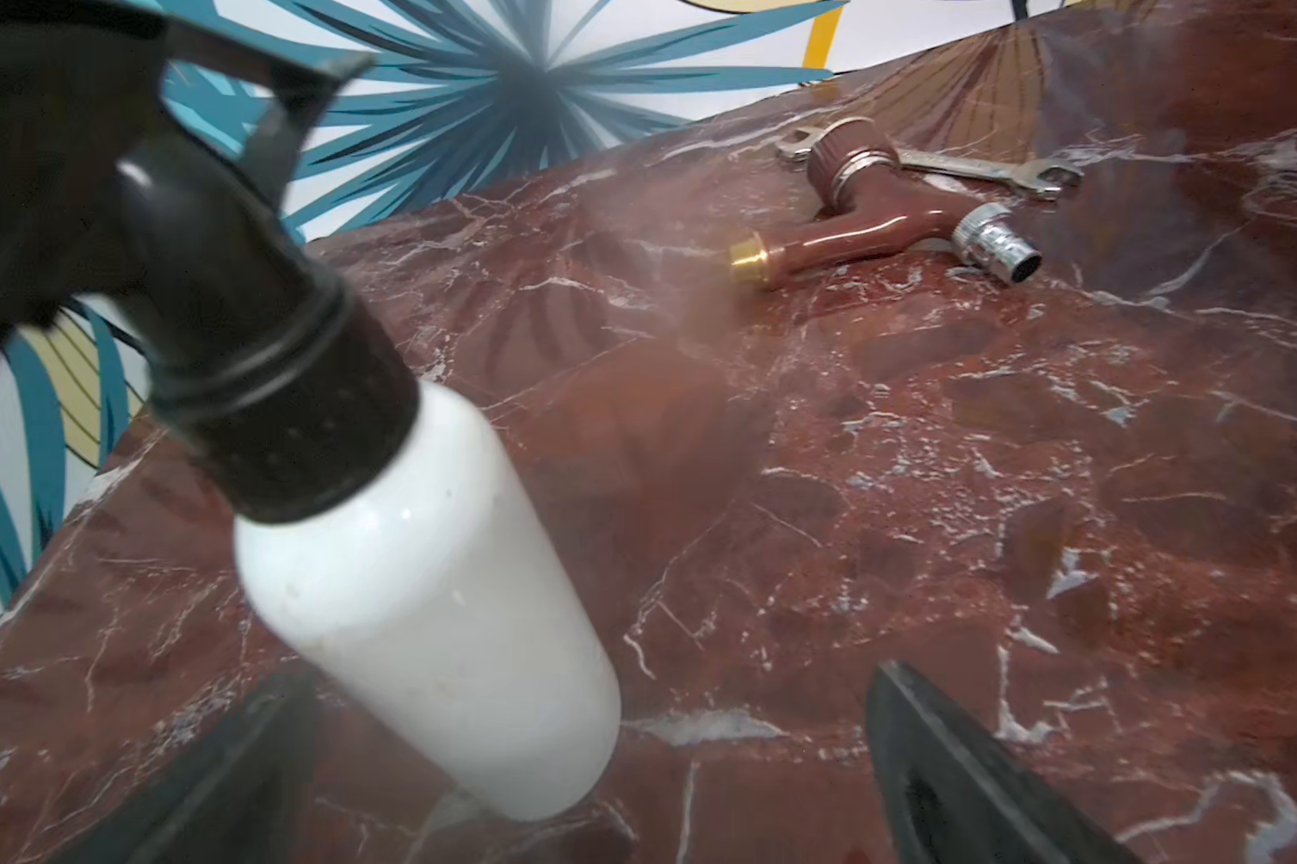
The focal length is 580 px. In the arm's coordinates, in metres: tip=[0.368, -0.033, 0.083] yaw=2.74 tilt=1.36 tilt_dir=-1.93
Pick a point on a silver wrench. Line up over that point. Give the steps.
Silver wrench: at (951, 163)
Going straight down, the gripper lands at: (657, 828)
Offset right in the image ≈ 0.179 m
Offset up in the image ≈ 0.244 m
Image right, in the arm's axes = (cos(yaw), sin(yaw)) = (cos(2.74), sin(2.74)) = (-0.920, 0.391)
Image up, in the arm's axes = (-sin(yaw), cos(yaw)) = (-0.391, -0.920)
Move = offset right · image right + offset up · image up = 0.179 · (-0.920, 0.391) + 0.244 · (-0.391, -0.920) = (-0.260, -0.154) m
New position = tip + move = (0.368, -0.033) + (-0.260, -0.154) = (0.108, -0.187) m
Length of the move = √((-0.260)² + (-0.154)²) = 0.302 m
Lined up before the move (within 0.02 m)? 0.302 ≥ 0.02, so no
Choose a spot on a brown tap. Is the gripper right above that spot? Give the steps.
Brown tap: at (863, 222)
Going straight down, the gripper lands at: (657, 828)
Offset right in the image ≈ 0.115 m
Offset up in the image ≈ 0.189 m
Image right, in the arm's axes = (cos(yaw), sin(yaw)) = (cos(2.74), sin(2.74)) = (-0.920, 0.391)
Image up, in the arm's axes = (-sin(yaw), cos(yaw)) = (-0.391, -0.920)
Move = offset right · image right + offset up · image up = 0.115 · (-0.920, 0.391) + 0.189 · (-0.391, -0.920) = (-0.180, -0.129) m
New position = tip + move = (0.368, -0.033) + (-0.180, -0.129) = (0.188, -0.162) m
Length of the move = √((-0.180)² + (-0.129)²) = 0.221 m
Lined up (within 0.02 m)? 0.221 ≥ 0.02, so no
